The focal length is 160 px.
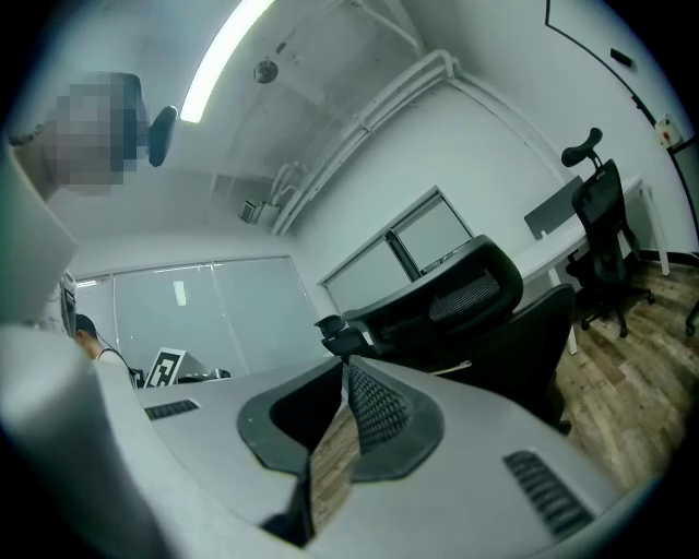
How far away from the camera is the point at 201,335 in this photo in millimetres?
1320

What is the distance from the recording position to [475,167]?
1.167 metres

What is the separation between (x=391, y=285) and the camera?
6.717 feet

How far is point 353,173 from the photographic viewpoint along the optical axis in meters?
1.980

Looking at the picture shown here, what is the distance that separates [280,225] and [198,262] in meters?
1.291

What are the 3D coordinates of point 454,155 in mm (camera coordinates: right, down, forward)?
(1045, -1215, 1254)

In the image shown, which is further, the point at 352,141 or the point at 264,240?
the point at 264,240

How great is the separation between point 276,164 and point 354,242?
1.795 metres

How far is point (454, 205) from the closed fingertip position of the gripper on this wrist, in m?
1.784

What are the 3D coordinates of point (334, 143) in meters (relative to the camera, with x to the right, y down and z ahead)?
(-0.168, -1.545, 1.591)

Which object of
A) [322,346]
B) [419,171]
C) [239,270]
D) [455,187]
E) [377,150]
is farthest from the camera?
[322,346]

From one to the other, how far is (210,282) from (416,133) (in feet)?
9.542

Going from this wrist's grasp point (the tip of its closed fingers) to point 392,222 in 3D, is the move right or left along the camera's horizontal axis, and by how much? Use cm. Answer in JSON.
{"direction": "right", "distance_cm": 50.7}

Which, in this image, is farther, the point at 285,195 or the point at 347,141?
the point at 285,195

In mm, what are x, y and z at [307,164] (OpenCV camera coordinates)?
(-594, -1612, 2039)

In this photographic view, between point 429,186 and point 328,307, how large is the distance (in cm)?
213.2

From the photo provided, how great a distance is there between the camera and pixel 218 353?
4.459 feet

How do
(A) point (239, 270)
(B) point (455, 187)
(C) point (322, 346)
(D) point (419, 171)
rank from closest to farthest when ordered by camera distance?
(B) point (455, 187) → (D) point (419, 171) → (A) point (239, 270) → (C) point (322, 346)

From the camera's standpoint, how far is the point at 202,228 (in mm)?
1775

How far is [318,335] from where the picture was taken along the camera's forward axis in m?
2.238

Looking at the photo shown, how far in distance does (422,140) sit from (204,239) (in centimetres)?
289.3

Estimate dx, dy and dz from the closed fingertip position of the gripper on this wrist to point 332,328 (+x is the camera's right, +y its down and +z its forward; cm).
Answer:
(-13.9, 38.1, 128.5)

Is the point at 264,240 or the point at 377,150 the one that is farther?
the point at 264,240

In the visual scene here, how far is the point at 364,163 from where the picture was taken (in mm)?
1866

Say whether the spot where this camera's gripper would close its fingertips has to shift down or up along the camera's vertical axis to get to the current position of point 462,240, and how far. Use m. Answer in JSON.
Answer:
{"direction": "up", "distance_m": 0.446}

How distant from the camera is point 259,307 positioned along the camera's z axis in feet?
6.235

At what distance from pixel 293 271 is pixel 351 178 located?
1.601m
